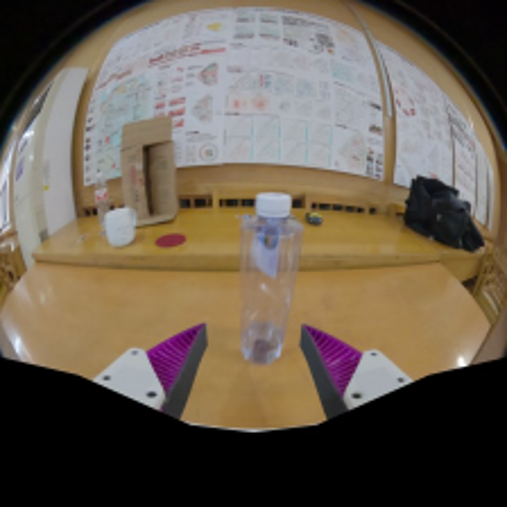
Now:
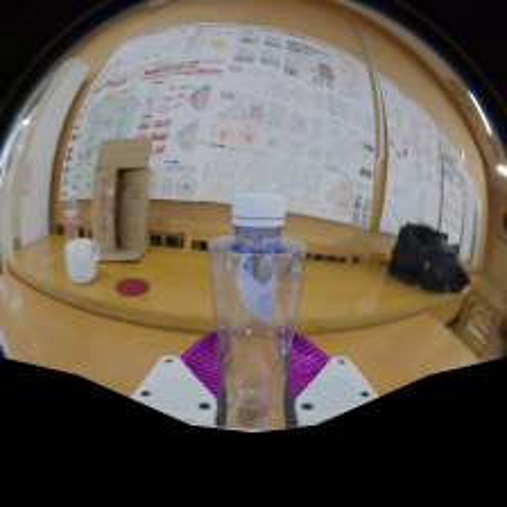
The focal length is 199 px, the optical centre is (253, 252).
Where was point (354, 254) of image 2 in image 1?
[370, 205]
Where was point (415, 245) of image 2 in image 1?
[426, 197]
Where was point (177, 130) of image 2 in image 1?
[192, 105]
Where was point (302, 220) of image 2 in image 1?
[319, 174]
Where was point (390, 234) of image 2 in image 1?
[404, 186]
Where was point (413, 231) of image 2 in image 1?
[423, 184]
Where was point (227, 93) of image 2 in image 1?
[234, 68]
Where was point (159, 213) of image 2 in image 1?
[186, 179]
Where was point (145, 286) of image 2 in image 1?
[182, 238]
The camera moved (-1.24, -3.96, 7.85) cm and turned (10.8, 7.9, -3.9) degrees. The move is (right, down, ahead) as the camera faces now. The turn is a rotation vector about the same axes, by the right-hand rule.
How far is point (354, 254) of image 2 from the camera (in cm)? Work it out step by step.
In image 1: (370, 205)
Lens distortion: too large to triangulate
Estimated depth ≈ 94.8 cm
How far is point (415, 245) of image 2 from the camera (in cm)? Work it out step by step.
In image 1: (426, 197)
Lens distortion: too large to triangulate
Estimated depth ≈ 63.8 cm
